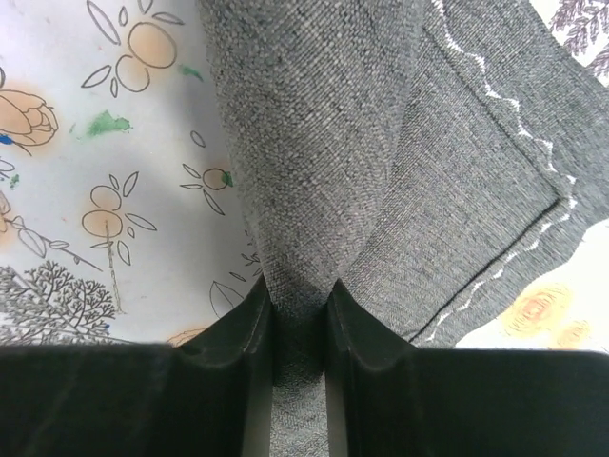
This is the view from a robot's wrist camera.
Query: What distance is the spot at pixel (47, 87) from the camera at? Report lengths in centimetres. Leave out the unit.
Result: 10.4
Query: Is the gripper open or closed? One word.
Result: Closed
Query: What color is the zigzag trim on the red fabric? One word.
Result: Fabric's grey
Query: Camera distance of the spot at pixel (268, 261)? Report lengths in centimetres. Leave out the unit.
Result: 10.2
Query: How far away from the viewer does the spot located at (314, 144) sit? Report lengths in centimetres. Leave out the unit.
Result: 8.4
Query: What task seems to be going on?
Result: The gripper seems to be picking up or folding a piece of grey fabric.
